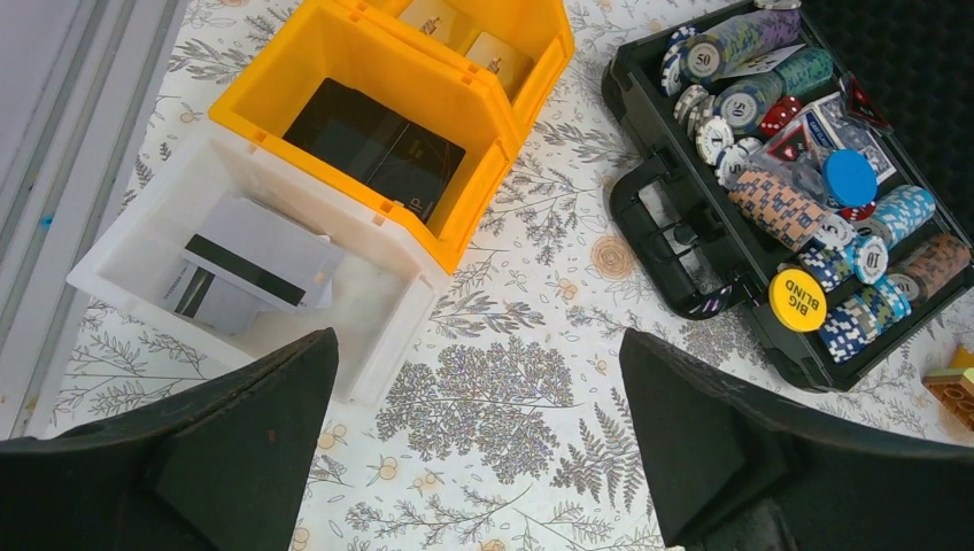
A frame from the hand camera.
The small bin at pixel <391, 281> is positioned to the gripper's left.
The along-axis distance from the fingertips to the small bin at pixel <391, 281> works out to 0.16 m.
